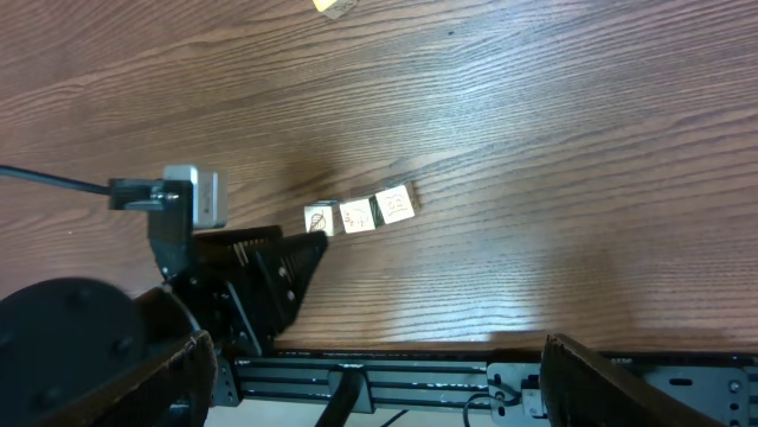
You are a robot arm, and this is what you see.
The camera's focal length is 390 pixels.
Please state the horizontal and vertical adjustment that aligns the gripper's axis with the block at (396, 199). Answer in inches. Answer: right by 0.7 inches; down by 2.6 inches
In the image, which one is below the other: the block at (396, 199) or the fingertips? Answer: the fingertips
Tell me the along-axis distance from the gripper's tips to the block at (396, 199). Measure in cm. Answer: about 25.4 centimeters
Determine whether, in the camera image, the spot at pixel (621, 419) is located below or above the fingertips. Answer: below
